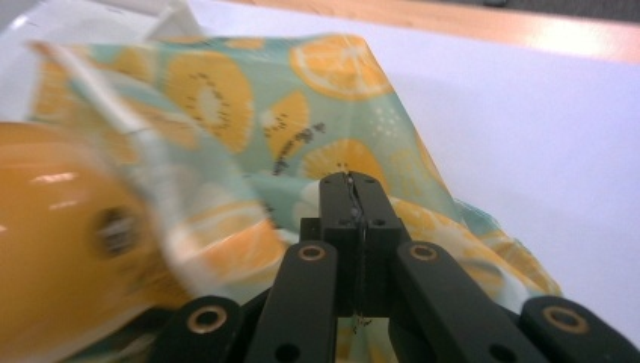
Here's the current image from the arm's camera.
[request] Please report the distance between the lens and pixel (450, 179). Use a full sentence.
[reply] Relative to the camera, pixel (450, 179) sits at a depth of 7.3 inches.
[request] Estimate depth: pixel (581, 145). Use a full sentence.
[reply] The depth of pixel (581, 145) is 7.0 inches.
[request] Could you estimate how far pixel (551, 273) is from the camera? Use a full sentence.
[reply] From where the picture was taken, pixel (551, 273) is about 6.0 inches away.
